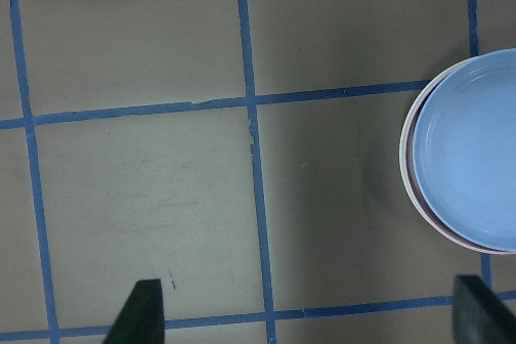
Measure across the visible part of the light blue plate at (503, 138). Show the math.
Actual size ≈ 20.8 cm
Edges: (502, 50), (502, 249)
Size in the image = 249 - 50 = 199 px
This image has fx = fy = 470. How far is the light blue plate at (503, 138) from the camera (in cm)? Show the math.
Depth = focal length × actual size / size in the image = 470 × 20.8 / 199 = 49.1 cm
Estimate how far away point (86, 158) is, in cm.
51.6
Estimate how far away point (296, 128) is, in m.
0.513
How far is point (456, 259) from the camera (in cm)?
52.3
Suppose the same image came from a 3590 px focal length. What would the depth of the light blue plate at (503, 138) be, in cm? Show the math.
Depth = focal length × actual size / size in the image = 3590 × 20.8 / 199 = 375.2 cm
